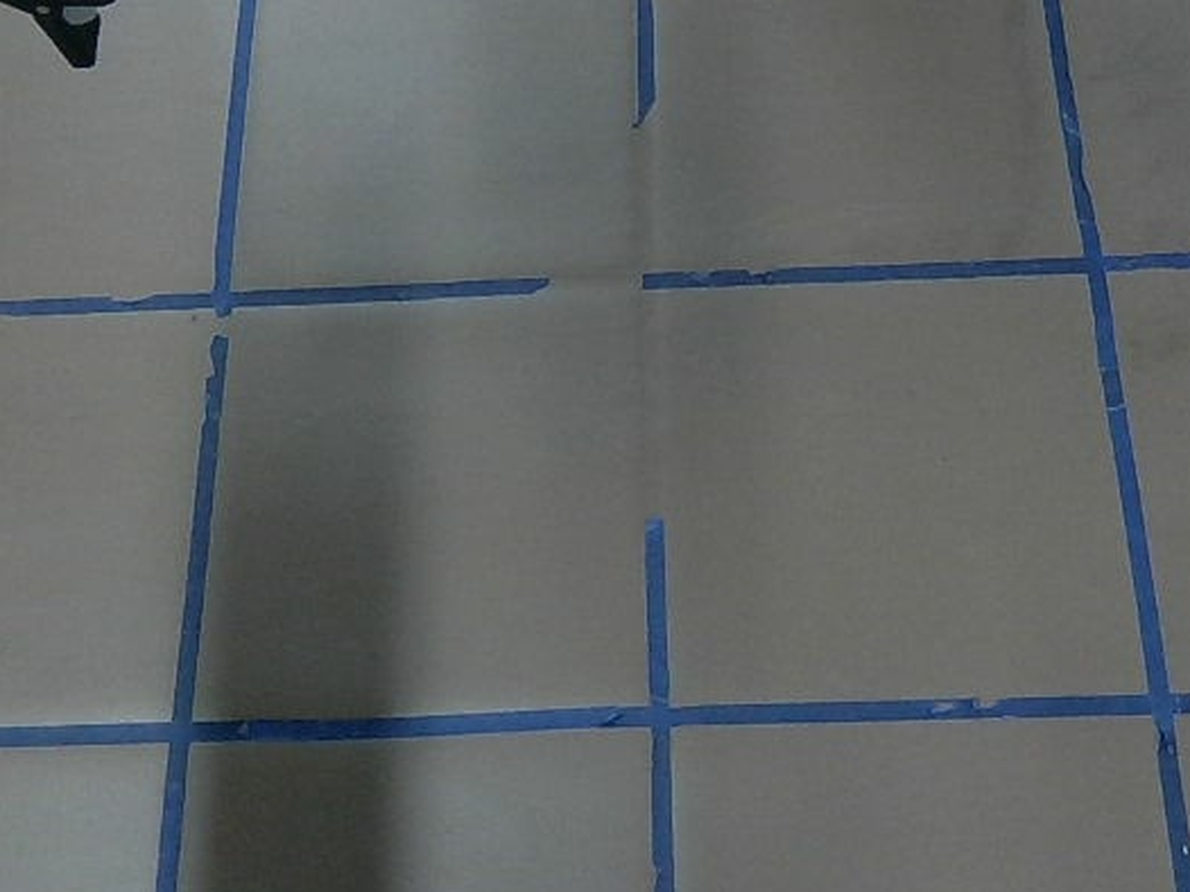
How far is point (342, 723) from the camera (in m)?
0.79
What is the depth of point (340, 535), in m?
0.83
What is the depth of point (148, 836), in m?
0.78
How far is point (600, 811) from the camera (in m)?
0.77
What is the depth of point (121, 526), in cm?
84.0
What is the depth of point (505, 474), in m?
0.84
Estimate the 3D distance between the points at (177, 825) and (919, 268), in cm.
48.3
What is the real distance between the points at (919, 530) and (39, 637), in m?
0.46
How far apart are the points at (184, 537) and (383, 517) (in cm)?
10.6
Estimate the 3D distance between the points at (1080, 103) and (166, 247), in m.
0.53
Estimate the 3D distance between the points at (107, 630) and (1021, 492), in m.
0.48
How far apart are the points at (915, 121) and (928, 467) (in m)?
0.21
